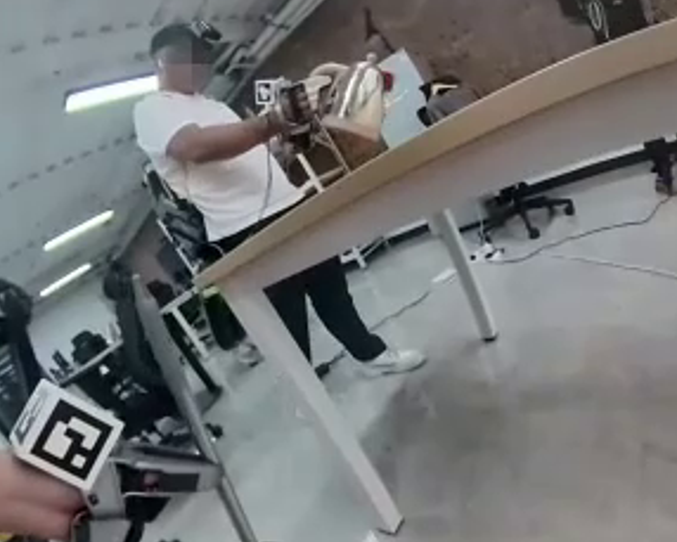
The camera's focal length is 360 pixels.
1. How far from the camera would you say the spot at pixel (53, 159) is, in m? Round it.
2.9 meters
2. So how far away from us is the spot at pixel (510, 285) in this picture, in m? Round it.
1.7 meters
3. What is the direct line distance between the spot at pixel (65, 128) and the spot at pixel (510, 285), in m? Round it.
3.6 meters
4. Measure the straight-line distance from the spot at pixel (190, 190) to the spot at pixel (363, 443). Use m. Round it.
1.0 meters
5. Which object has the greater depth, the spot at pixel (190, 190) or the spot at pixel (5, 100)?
the spot at pixel (5, 100)
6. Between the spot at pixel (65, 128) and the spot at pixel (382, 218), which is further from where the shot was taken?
the spot at pixel (65, 128)
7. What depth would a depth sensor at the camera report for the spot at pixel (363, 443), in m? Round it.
1.1 meters
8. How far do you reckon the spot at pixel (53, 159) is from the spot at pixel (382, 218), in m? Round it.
3.9 meters
